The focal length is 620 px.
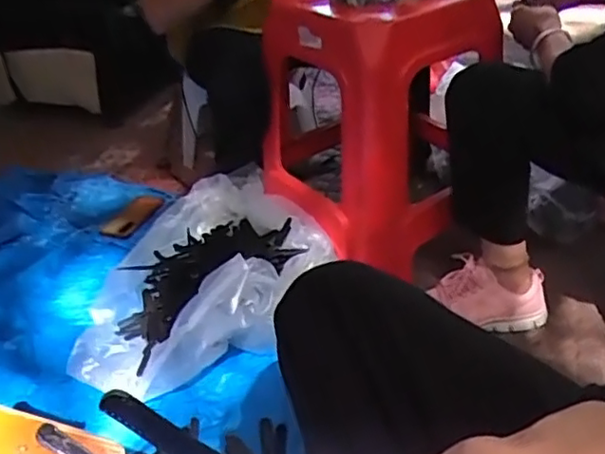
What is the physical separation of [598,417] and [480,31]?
2.836 feet

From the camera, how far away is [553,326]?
1.04 meters

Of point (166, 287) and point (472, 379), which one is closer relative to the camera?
point (472, 379)

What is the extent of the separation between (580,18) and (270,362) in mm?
1777

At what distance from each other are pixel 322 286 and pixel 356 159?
47.3cm

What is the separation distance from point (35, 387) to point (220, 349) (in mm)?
332

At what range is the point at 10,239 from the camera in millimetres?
1494

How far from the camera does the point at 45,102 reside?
7.165 ft

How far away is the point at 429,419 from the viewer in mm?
487

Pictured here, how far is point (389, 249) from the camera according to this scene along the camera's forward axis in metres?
1.08

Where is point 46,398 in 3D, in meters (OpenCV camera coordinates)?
(-0.417, 0.279, 1.016)

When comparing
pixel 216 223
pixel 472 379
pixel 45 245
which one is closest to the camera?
pixel 472 379

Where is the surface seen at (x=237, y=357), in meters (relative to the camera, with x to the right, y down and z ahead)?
(-0.109, 0.219, 1.050)

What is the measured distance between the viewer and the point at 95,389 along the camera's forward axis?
100.3cm

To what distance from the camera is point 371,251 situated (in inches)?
42.62

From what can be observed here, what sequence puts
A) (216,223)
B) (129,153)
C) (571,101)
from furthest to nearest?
(129,153), (216,223), (571,101)

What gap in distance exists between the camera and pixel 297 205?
117.0 cm

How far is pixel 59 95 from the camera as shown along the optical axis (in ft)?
6.98

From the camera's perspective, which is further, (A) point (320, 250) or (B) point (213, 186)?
(B) point (213, 186)

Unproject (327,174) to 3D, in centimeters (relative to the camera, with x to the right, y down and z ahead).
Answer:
(6.1, -13.0, 153.9)

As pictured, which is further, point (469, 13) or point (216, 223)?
point (216, 223)

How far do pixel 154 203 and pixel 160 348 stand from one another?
2.092ft

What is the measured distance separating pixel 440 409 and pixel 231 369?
0.58 meters
